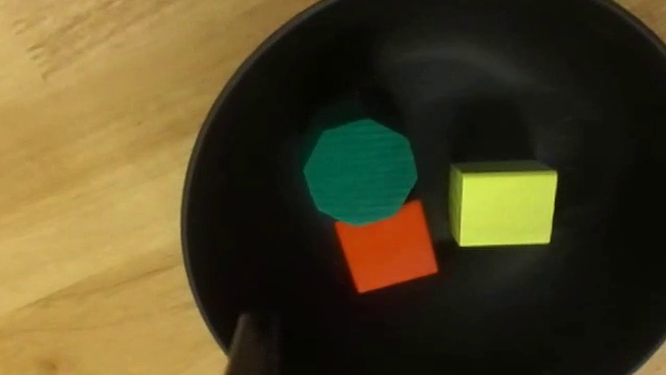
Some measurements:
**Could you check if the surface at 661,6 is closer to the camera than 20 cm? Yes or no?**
No.

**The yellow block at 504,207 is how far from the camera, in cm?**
Looking through the camera, the yellow block at 504,207 is about 28.0 cm away.

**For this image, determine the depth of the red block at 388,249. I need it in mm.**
In camera coordinates, the red block at 388,249 has a depth of 286 mm.

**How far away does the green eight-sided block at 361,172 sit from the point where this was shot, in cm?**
The distance between the lens and the green eight-sided block at 361,172 is 26.4 cm.

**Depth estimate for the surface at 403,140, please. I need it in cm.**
The depth of the surface at 403,140 is 26.0 cm.

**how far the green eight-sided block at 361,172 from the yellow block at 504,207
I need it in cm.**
The distance of the green eight-sided block at 361,172 from the yellow block at 504,207 is about 5.7 cm.

